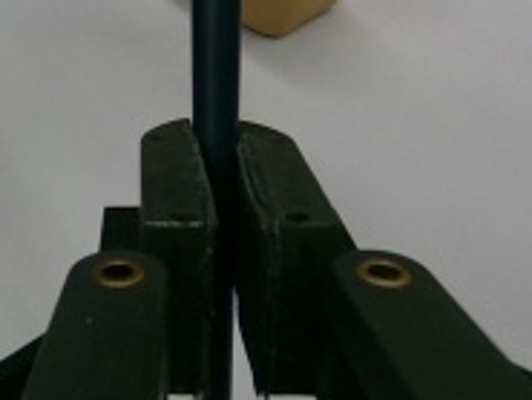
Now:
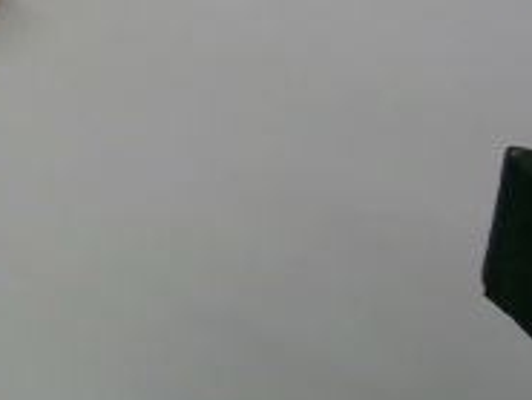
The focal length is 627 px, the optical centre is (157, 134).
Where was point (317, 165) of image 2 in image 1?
out of view
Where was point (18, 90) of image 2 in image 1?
[362, 146]
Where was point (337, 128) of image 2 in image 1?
out of view
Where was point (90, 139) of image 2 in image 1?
[458, 252]
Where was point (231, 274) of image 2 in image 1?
out of view
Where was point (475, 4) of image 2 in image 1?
out of view
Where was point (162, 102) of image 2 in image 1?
out of view
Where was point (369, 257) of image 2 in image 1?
out of view
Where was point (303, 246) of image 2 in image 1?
out of view
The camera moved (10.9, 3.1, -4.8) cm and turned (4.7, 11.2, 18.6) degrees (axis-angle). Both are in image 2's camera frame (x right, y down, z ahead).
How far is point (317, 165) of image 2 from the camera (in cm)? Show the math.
Match in image 1: out of view, so can't triangulate
Depth by eye ~ 26.8 cm
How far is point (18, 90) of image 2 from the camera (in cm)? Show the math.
Match in image 1: (362, 146)
Lens distortion: small
Corrected for the turn = (362, 146) rotated by (-4.7, -11.2, -18.6) degrees = (237, 151)
Parallax in x = 237 - 18 = 219 px
Pixels from centre = 237 - 157 = 80 px
Depth = (focal length * move right - pixels from centre * move ahead) / parallax = (627 * 10.9 - 80 * (-4.8)) / 219 = (6834.3 - (-384)) / 219 = 7218.3 / 219 = 33.0 cm
